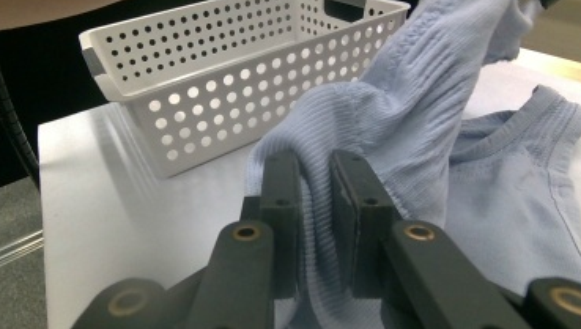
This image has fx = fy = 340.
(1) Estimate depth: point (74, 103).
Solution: approximately 43.4 inches
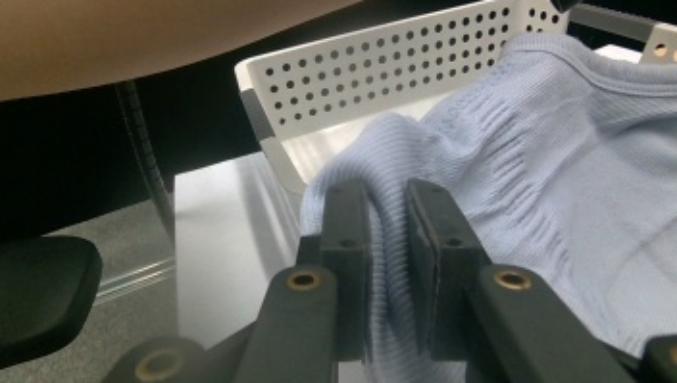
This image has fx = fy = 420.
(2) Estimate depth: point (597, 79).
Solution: approximately 6.9 inches
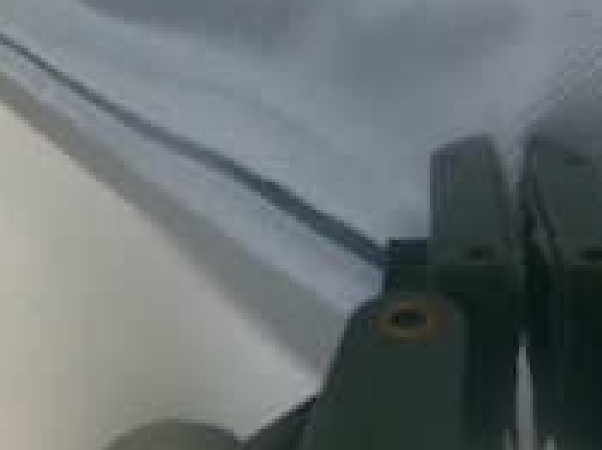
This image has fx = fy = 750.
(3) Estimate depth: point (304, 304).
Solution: approximately 5.3 inches
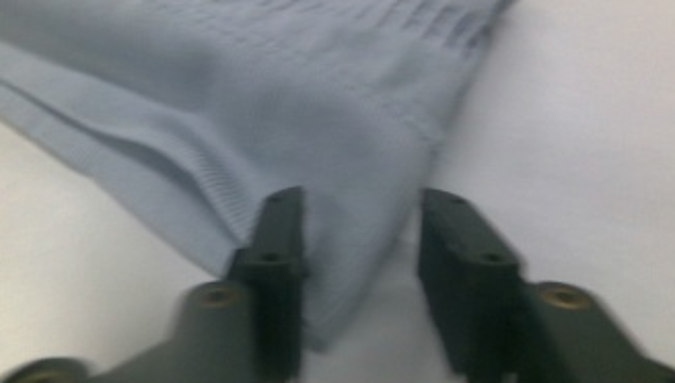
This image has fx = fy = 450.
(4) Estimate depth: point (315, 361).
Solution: approximately 3.9 inches
